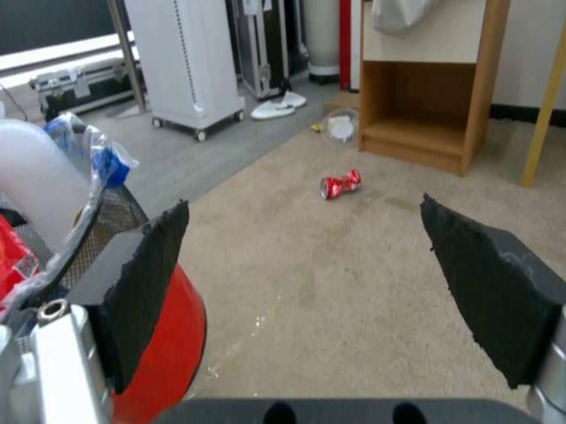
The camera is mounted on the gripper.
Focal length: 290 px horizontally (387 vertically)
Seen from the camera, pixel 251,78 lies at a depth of 197.0 cm.
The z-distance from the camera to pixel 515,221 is 77.0 cm.
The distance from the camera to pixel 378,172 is 105.2 cm.
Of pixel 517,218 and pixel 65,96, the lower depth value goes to pixel 517,218.
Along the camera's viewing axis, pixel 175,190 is 118.5 cm out.
